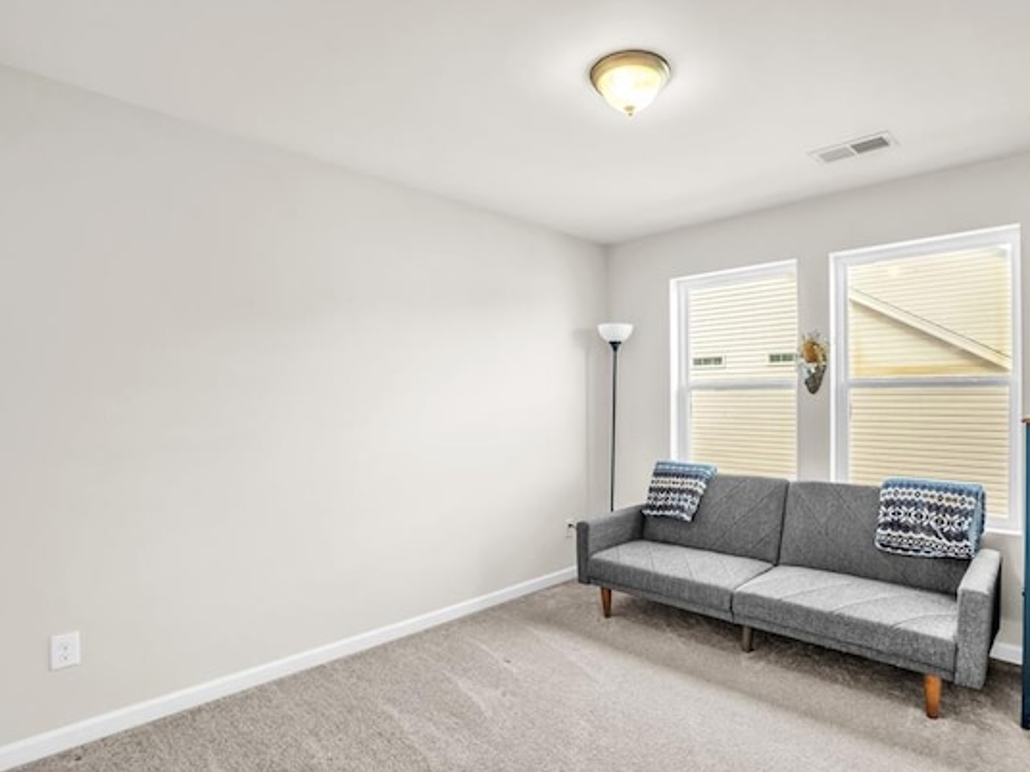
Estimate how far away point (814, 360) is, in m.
3.71
